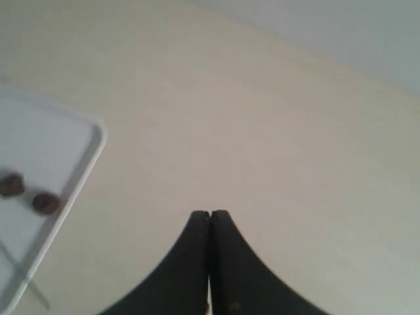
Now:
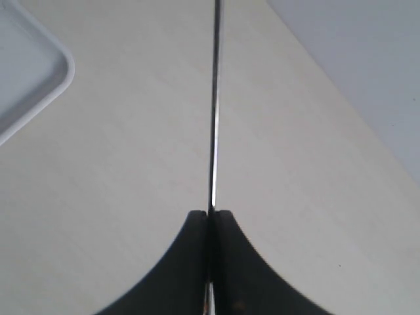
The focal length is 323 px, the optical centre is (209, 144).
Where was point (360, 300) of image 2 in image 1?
out of view
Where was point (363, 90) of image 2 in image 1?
[366, 44]
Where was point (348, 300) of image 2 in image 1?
[415, 240]
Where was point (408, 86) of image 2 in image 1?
[403, 26]
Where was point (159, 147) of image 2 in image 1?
[195, 157]
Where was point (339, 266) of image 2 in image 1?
[395, 210]
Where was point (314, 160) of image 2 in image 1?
[338, 123]
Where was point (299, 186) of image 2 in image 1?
[331, 151]
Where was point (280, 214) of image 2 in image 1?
[319, 181]
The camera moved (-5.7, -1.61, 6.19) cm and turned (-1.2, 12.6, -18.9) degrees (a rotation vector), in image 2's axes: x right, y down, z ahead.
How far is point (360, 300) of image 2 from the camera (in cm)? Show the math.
In image 1: out of view, so can't triangulate
Depth ≈ 41.9 cm
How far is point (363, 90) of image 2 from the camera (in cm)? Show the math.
In image 1: (366, 44)
Lens distortion: small
Without the rotation = (366, 44) rotated by (1.2, -12.6, 18.9) degrees = (309, 86)
Shift in x = 309 - 363 = -54 px
Pixels from centre = 309 - 209 = 100 px
Depth = (focal length · move right - pixels from centre · move ahead) / shift = (323 · (-5.7) - 100 · 6.19) / (-54) = (-1841.1 - 619) / (-54) = -2460.1 / (-54) = 45.6 cm
